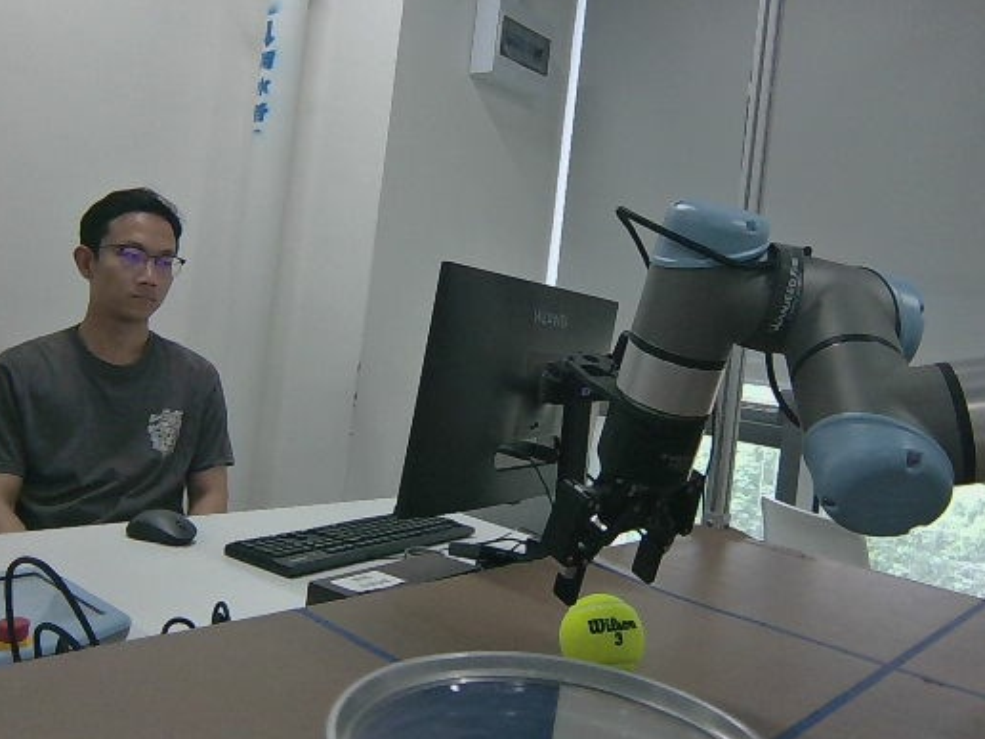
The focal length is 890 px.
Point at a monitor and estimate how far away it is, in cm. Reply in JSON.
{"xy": [499, 325], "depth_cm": 116.1}
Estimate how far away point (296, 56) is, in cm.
251.6
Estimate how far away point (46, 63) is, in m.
2.31
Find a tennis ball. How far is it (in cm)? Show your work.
Pixel: (600, 629)
Edges: (563, 620), (643, 638)
Size in pixels = sqrt((643 - 563)^2 + (638 - 620)^2) = 82 px
Actual size: about 6.5 cm
Depth = focal length * actual size / size in pixels = 890 * 6.5 / 82 = 70.5 cm
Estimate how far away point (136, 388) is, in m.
1.70
